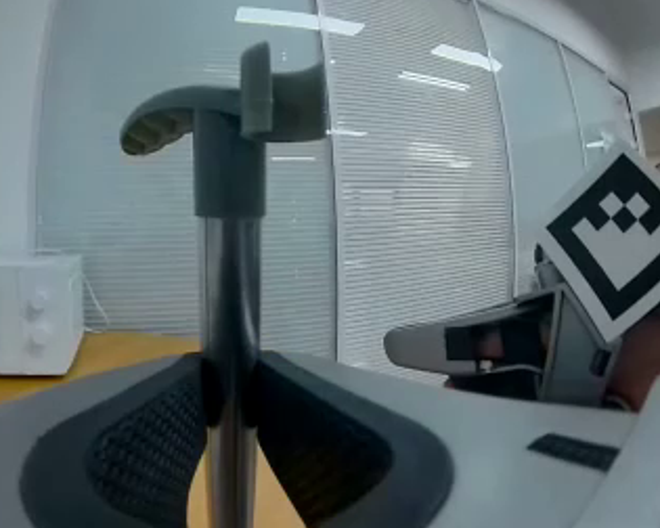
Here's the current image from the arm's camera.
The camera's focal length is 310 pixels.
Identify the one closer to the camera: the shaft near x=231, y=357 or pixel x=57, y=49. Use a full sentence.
Checking the shaft near x=231, y=357 against pixel x=57, y=49, the one with less depth is the shaft near x=231, y=357.
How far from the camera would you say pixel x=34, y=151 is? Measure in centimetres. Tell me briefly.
From the lens, pixel x=34, y=151 is about 64.7cm away.
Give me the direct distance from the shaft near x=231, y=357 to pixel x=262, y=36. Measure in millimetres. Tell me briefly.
Going straight from the shaft near x=231, y=357 to pixel x=262, y=36 covers 1251mm.
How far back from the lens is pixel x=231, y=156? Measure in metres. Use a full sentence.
From where the picture was taken, pixel x=231, y=156 is about 0.085m away.
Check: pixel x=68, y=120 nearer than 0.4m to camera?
No
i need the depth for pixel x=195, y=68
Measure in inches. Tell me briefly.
Pixel x=195, y=68 appears at a camera distance of 34.4in.
